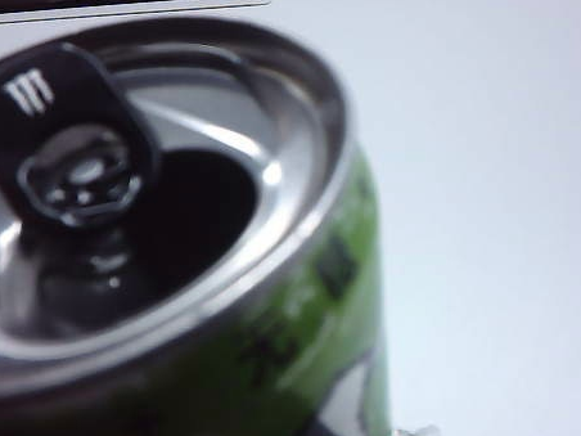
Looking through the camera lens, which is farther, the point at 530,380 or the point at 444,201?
the point at 444,201

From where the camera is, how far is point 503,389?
0.597ft

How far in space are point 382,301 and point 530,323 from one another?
50mm

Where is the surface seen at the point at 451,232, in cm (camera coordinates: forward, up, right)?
(23.1, -0.6, 6.4)

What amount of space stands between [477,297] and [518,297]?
14mm

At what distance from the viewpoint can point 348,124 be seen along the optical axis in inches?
11.25

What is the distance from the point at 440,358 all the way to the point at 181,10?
32.7cm

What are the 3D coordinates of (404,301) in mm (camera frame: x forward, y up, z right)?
(212, -30, 41)

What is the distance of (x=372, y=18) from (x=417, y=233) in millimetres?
186

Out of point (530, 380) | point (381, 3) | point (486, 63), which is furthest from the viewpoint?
point (381, 3)

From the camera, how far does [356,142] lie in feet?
0.908

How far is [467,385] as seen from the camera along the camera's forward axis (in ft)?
0.606

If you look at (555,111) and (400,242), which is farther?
(555,111)

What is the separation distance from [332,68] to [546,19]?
0.404 ft

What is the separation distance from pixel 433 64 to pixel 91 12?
0.274 meters

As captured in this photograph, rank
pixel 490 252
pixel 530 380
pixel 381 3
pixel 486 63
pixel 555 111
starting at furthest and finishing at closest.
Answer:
pixel 381 3, pixel 486 63, pixel 555 111, pixel 490 252, pixel 530 380

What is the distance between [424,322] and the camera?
0.204m

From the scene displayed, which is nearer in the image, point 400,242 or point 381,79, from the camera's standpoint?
point 400,242

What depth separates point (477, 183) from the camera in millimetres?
248

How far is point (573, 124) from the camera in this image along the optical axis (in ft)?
0.866

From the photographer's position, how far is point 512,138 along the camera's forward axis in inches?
10.42

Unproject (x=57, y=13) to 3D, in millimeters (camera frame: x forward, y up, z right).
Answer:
(458, 159, -182)

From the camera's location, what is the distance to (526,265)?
0.214 meters
